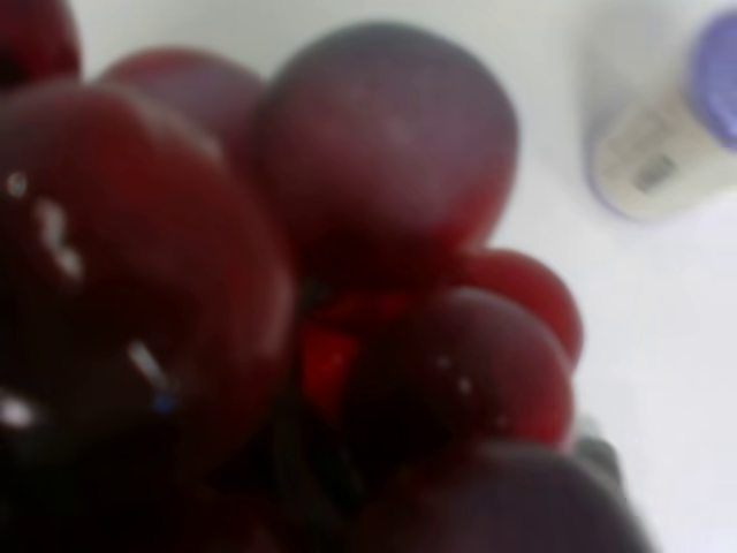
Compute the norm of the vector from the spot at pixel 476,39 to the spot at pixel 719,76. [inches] Around 5.8in, point to point.
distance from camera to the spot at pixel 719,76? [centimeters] Looks like 27.5cm.
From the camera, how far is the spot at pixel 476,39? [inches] Around 15.2in.
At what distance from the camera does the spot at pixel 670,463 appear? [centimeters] The spot at pixel 670,463 sits about 35.5cm away.
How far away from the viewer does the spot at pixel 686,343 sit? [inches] Roughly 14.3in from the viewpoint.
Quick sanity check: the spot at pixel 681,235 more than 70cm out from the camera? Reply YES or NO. NO
